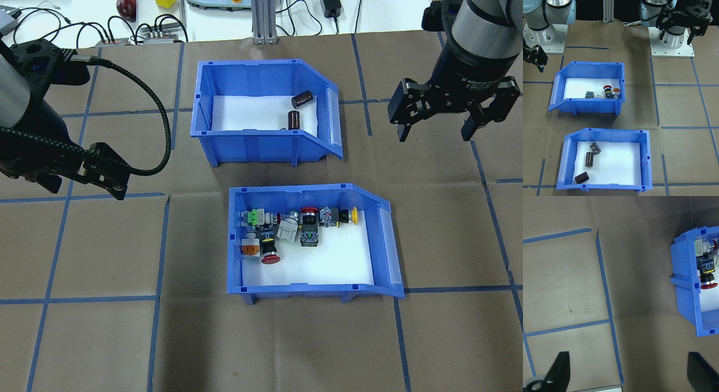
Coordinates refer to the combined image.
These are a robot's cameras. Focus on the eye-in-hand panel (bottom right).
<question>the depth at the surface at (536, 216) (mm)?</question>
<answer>459 millimeters.</answer>
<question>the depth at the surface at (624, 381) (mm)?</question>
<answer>546 millimeters.</answer>
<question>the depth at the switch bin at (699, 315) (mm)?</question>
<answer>381 millimeters.</answer>
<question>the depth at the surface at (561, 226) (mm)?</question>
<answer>467 millimeters.</answer>
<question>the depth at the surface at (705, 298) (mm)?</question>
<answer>507 millimeters.</answer>
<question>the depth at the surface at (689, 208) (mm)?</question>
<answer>481 millimeters.</answer>
